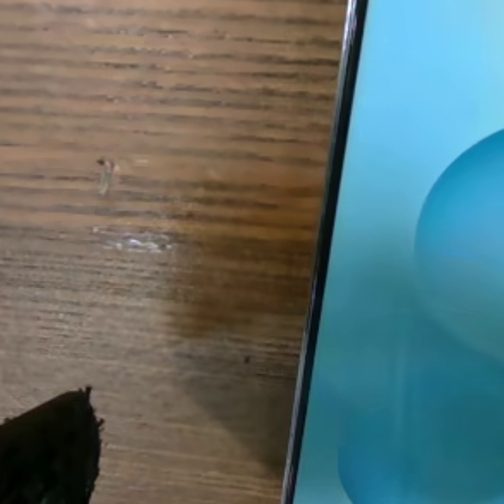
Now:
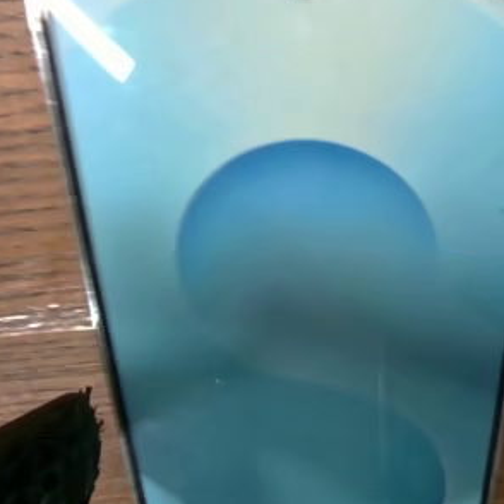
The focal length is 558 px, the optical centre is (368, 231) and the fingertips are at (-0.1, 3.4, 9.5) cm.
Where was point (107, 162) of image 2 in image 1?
[379, 112]
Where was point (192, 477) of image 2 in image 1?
[357, 444]
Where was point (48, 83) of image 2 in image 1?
[352, 25]
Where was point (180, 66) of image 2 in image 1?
[486, 24]
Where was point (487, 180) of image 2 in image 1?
out of view
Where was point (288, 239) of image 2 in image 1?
out of view
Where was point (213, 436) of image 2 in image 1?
[390, 406]
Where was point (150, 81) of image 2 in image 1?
[450, 37]
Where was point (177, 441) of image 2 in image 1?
[352, 403]
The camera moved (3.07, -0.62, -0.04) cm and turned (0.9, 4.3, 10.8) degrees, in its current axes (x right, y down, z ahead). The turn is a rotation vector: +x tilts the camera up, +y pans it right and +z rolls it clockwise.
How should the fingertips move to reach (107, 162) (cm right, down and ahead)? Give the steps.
Same point in image 1: (379, 112)
Lens distortion: small
Without the rotation = (379, 112) rotated by (-0.9, -4.3, -10.8) degrees = (316, 125)
Shift in x = 316 - 107 = 209 px
Pixels from centre = 316 - 368 = -52 px
Depth = (focal length × move right - pixels from centre × move ahead) / shift = (558 × 3.07 - (-52) × (-0.04)) / 209 = (1713.06 - 2.08) / 209 = 1710.98 / 209 = 8.2 cm
Right of the camera = (x - centre x) × depth / focal length = (107 - 368) × 8.2 / 558 = -3.8 cm
Down from the camera = (y - centre y) × depth / focal length = (162 - 231) × 8.2 / 558 = -1.0 cm
Offset = (right, down, depth) - fingertips = (-3.8, -1.0, 8.2) - (-0.1, 3.4, 9.5) = (-3.7, -4.4, -1.3) cm
Between the fingers? no
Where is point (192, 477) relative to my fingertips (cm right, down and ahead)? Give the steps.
Same point in image 1: (357, 444)
Lens distortion: small
Without the rotation = (357, 444) rotated by (-0.9, -4.3, -10.8) degrees = (356, 457)
Shift in x = 356 - 192 = 164 px
Pixels from centre = 356 - 368 = -12 px
Depth = (focal length × move right - pixels from centre × move ahead) / shift = (558 × 3.07 - (-12) × (-0.04)) / 164 = (1713.06 - 0.48) / 164 = 1712.58 / 164 = 10.4 cm
Right of the camera = (x - centre x) × depth / focal length = (192 - 368) × 10.4 / 558 = -3.3 cm
Down from the camera = (y - centre y) × depth / focal length = (477 - 231) × 10.4 / 558 = 4.6 cm
Offset = (right, down, depth) - fingertips = (-3.3, 4.6, 10.4) - (-0.1, 3.4, 9.5) = (-3.2, 1.2, 0.9) cm
Between the fingers? maybe
